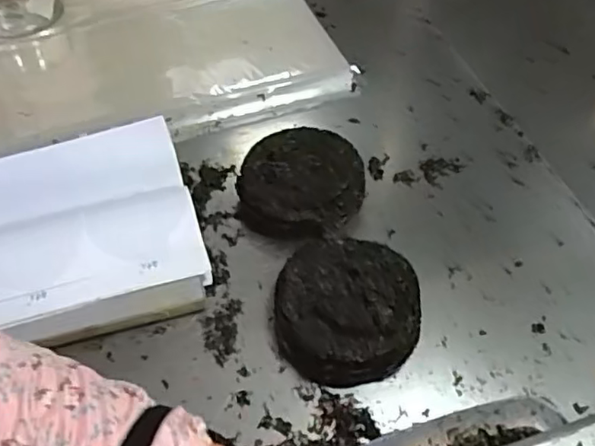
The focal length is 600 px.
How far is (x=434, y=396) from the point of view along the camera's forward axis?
856mm

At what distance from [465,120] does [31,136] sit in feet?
2.771

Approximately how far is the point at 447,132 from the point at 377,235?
286 mm

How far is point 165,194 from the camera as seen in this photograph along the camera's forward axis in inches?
39.07

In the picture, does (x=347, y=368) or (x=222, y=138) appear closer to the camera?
(x=347, y=368)

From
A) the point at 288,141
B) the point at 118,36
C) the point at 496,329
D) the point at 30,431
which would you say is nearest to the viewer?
the point at 30,431

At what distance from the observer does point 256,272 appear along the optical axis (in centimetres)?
95.9

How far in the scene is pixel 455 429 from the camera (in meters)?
0.660

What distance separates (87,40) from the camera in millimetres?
1269

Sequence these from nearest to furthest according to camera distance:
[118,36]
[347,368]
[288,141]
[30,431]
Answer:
[30,431] < [347,368] < [288,141] < [118,36]

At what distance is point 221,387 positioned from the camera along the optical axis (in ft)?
2.787

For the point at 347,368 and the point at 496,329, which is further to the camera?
the point at 496,329

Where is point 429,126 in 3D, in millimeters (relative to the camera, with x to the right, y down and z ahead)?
(260, -191, 1166)

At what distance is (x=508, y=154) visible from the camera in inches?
45.17

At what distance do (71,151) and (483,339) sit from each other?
0.764 metres

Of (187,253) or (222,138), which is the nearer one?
(187,253)

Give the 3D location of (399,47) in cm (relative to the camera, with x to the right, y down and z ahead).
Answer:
(25.8, -44.7, 149.3)

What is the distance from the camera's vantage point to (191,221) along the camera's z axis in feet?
3.115

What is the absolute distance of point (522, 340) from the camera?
912mm

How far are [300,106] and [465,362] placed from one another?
586mm

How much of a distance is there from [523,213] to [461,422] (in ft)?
1.665

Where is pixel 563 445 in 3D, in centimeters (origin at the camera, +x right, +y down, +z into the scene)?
(23.0, 19.1, 53.2)

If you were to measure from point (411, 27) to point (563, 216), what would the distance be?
28.64 inches
